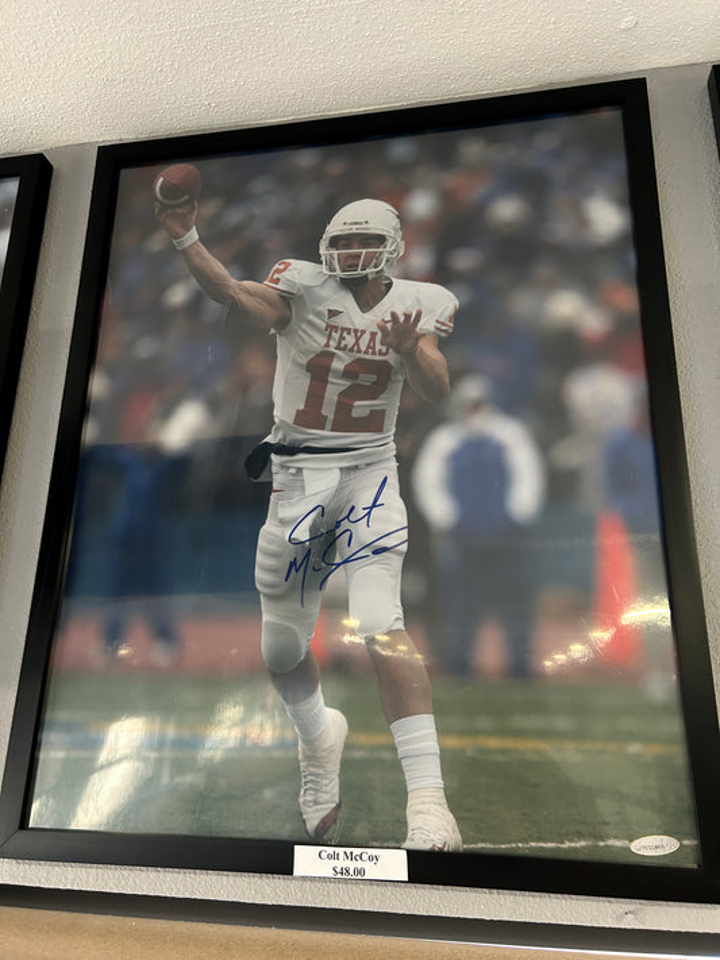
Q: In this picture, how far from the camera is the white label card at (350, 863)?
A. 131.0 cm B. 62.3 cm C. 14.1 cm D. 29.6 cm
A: B
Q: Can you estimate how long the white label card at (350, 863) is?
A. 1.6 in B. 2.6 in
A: B
